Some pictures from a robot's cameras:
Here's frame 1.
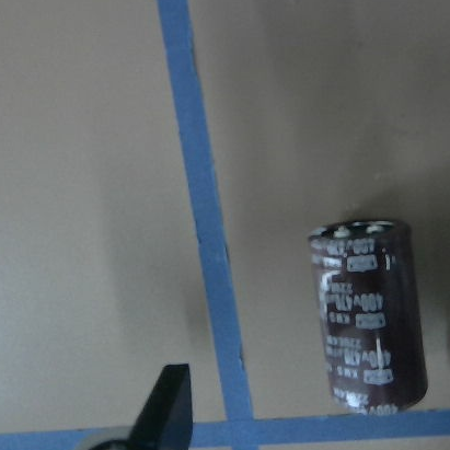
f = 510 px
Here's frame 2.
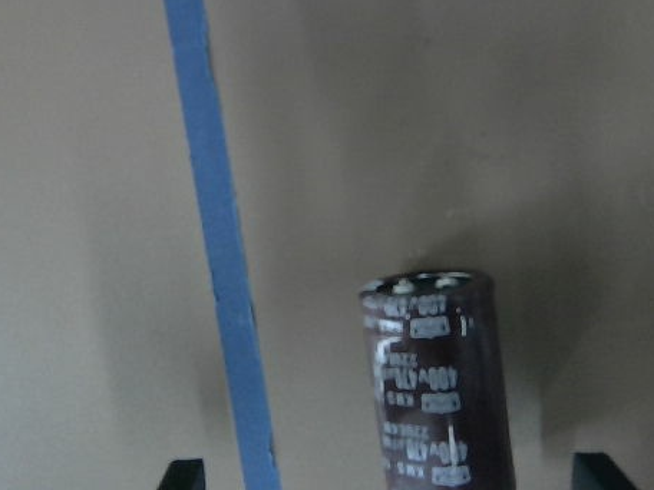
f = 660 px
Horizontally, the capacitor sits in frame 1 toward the right.
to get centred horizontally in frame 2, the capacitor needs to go left.
